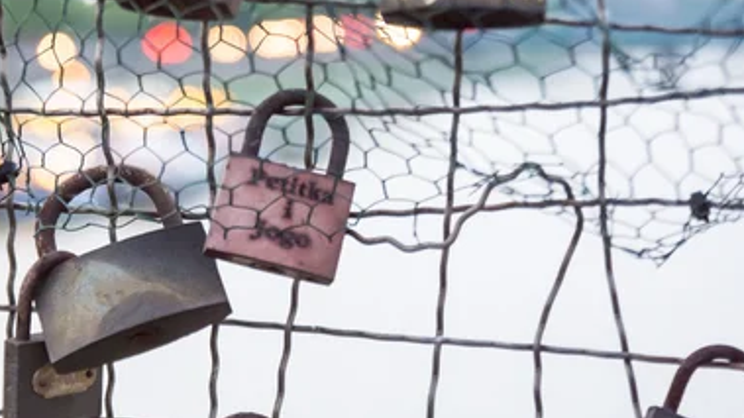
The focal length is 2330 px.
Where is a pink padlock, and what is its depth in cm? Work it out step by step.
Location: (283, 203)
Edges: (269, 271), (305, 91)
Size in pixels = √((305 − 269)² + (271 − 91)²) = 184 px
Real size ≈ 6.4 cm
Depth = focal length × real size ÷ size in pixels = 2330 × 6.4 ÷ 184 = 81.0 cm
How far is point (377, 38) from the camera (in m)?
0.828
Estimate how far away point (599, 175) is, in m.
0.830
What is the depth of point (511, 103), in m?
0.830
